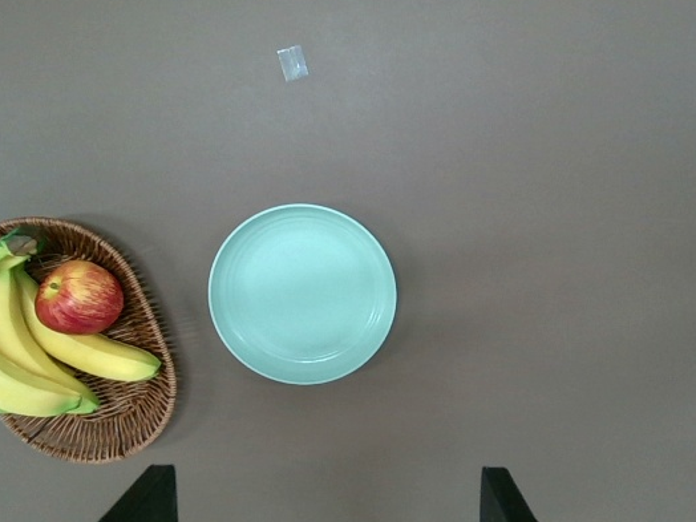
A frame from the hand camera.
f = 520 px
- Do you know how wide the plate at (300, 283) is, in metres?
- about 0.197 metres
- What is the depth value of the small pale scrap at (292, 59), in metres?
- about 0.509 metres
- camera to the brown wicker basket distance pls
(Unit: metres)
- about 0.581 metres
